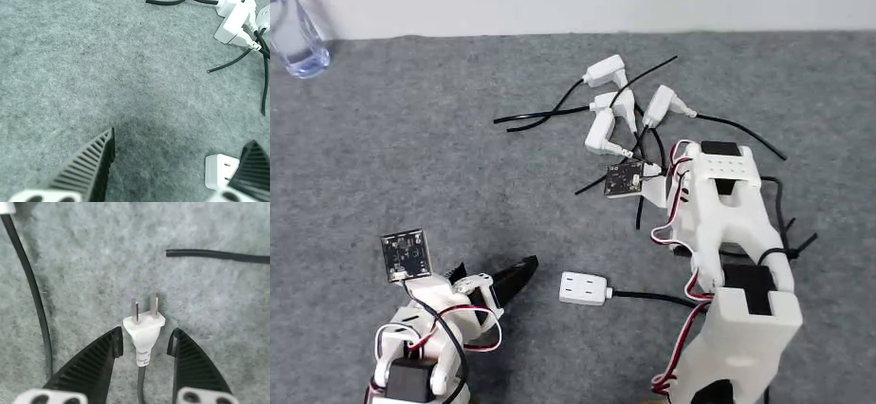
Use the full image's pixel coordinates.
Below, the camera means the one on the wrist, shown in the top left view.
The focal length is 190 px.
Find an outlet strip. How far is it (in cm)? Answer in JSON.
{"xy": [221, 170], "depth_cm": 16.5}
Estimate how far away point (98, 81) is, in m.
0.187
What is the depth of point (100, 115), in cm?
17.3
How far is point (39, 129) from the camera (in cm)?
15.5
